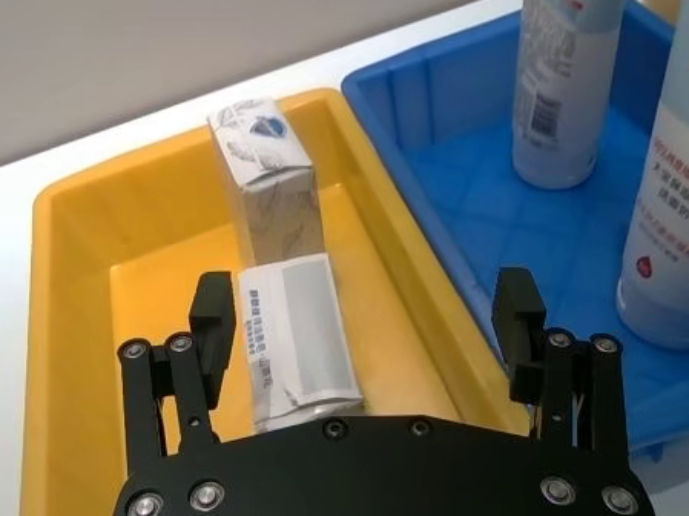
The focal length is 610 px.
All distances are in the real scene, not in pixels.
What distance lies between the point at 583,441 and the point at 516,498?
43 mm

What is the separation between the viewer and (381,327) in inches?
12.35

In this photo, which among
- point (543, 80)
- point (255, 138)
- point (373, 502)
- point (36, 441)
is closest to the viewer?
point (373, 502)

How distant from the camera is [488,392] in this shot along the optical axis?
0.698 feet

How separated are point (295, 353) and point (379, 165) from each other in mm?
123

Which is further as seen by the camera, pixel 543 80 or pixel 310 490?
pixel 543 80

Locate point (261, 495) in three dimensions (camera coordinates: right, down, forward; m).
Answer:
(-0.014, 0.041, 0.106)

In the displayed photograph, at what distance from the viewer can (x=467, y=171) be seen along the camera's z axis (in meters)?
0.37

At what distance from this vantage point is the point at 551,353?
15.0 centimetres

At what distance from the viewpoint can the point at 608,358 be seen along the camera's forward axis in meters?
0.15

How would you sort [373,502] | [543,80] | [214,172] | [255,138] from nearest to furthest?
[373,502] < [255,138] < [543,80] < [214,172]

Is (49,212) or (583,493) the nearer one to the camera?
(583,493)

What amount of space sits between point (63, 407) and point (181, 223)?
0.14 m

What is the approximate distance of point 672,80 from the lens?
208mm

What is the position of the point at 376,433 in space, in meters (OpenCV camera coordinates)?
(0.006, 0.034, 0.118)

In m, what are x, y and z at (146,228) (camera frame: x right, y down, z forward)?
(-0.117, -0.018, 0.355)

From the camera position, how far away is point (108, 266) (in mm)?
362

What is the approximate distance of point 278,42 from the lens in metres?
0.46

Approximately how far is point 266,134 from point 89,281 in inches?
5.50

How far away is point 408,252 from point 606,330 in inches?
4.31

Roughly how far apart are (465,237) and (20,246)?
289 mm

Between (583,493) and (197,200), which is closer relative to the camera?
(583,493)

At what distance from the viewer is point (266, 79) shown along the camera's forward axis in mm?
470
